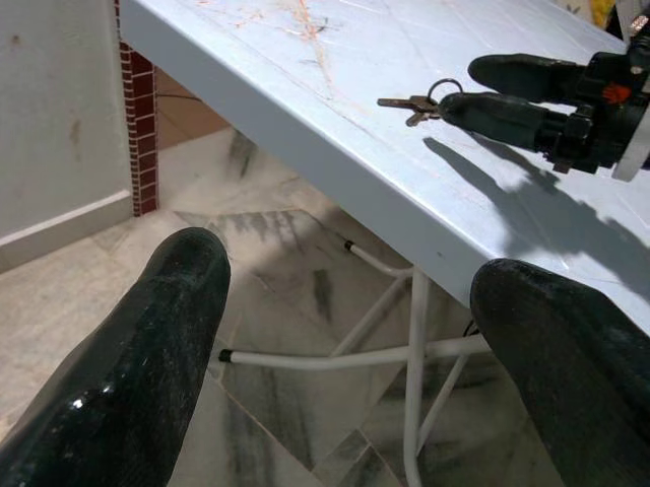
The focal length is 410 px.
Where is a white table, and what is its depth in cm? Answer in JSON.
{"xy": [335, 151], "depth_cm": 26.0}
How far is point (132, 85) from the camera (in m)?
0.82
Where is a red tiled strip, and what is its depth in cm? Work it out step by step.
Position in the image: (141, 121)
Edge pixels: (125, 108), (155, 105)
Size in the image = sqrt((155 - 125)^2 + (108 - 105)^2) = 30 px
Physical size ≈ 6.1 cm
Depth = focal length * physical size / size in the image = 410 * 6.1 / 30 = 83.4 cm
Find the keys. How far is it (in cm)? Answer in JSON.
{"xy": [412, 105], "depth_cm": 31.3}
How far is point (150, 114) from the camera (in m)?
0.89
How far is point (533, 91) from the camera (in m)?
0.27
